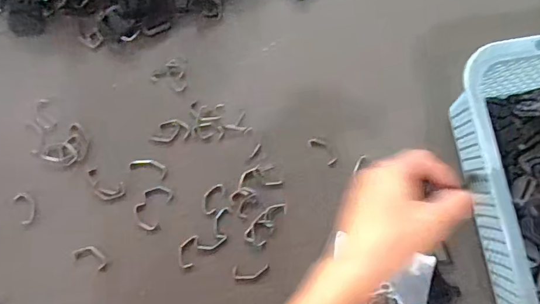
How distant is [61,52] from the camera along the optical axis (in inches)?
20.75

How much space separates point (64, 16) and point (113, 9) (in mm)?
58

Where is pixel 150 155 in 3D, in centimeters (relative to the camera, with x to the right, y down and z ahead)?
(-13.7, 0.4, 51.0)

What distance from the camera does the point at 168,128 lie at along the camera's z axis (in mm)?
516

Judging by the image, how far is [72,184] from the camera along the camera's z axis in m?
0.500

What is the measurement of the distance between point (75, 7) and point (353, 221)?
434mm

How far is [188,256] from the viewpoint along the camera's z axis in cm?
49.5

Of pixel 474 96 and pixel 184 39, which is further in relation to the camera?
pixel 184 39

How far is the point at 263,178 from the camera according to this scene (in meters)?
0.510

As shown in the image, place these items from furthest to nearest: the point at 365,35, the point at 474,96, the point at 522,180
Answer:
the point at 365,35
the point at 522,180
the point at 474,96

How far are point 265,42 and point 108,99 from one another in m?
0.197

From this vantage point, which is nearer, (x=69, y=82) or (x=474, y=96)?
(x=474, y=96)

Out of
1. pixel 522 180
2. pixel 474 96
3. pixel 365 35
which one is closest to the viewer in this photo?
pixel 474 96

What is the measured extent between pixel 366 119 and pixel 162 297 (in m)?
0.317

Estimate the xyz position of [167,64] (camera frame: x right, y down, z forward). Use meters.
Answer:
(-0.123, -0.107, 0.529)

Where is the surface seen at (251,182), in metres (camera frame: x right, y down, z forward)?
(-0.020, 0.036, 0.509)

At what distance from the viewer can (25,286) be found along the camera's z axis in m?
0.490

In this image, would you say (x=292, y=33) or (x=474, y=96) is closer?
(x=474, y=96)

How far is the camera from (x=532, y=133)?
504mm

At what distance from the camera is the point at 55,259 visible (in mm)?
488

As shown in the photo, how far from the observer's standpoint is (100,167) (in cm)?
50.8

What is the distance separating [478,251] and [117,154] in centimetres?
44.3

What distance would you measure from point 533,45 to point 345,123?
0.222 m
